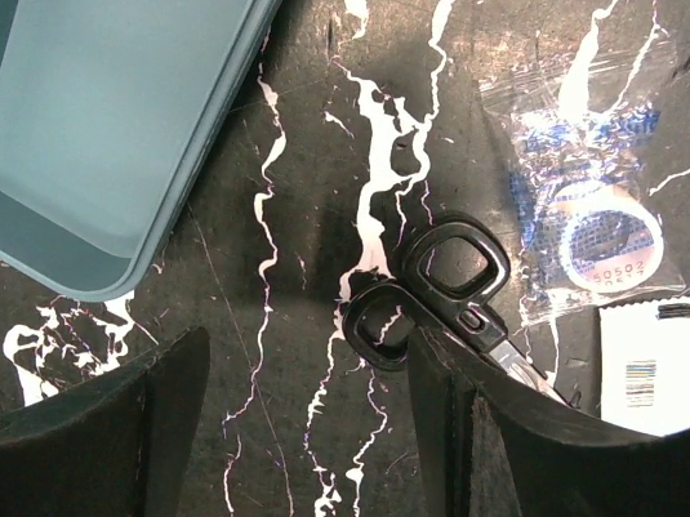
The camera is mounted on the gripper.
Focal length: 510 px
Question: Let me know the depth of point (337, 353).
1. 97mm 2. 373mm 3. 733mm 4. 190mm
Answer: 4

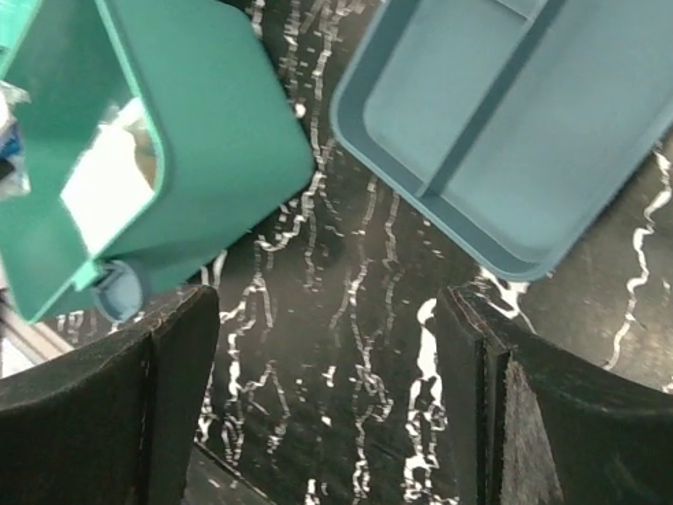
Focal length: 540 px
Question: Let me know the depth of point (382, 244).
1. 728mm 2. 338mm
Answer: 2

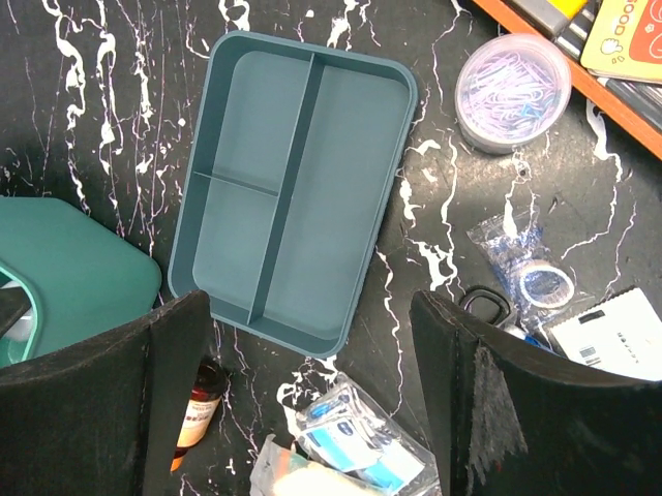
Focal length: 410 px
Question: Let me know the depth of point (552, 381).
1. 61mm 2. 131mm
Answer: 1

